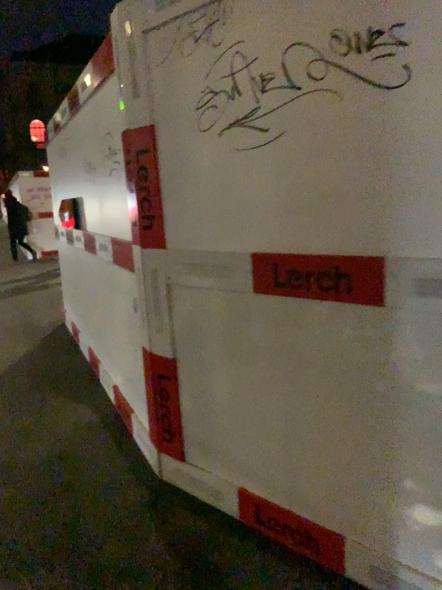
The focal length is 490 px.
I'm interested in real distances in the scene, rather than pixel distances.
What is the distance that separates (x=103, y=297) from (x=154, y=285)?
118 centimetres

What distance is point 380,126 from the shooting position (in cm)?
138

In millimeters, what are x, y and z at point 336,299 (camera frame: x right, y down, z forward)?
(369, 35, 1571)

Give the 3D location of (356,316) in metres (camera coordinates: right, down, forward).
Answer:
(0.43, 0.08, 1.54)

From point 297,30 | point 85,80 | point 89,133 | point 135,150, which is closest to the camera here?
point 297,30

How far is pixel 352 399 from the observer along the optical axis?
1.61 metres

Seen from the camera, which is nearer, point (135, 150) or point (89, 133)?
point (135, 150)

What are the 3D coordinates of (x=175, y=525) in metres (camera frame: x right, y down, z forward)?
(-0.19, 0.98, 2.05)

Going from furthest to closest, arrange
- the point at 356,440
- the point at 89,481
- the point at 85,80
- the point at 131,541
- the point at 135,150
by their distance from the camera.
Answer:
the point at 85,80, the point at 89,481, the point at 135,150, the point at 131,541, the point at 356,440

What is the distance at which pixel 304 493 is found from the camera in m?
1.83

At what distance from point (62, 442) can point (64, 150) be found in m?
2.75

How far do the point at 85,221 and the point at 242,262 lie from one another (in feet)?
6.53

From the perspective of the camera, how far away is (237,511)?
207 centimetres

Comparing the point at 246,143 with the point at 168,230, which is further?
the point at 168,230

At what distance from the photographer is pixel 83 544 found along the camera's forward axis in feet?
6.49

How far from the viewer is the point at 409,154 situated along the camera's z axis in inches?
52.4

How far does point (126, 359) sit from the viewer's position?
111 inches

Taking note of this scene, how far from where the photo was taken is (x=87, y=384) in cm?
369

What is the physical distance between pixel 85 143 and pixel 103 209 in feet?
1.78

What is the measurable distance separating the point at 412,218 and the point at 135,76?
1.32 meters

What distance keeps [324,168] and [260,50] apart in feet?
1.50

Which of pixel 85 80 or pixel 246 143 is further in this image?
pixel 85 80

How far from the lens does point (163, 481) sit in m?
2.39
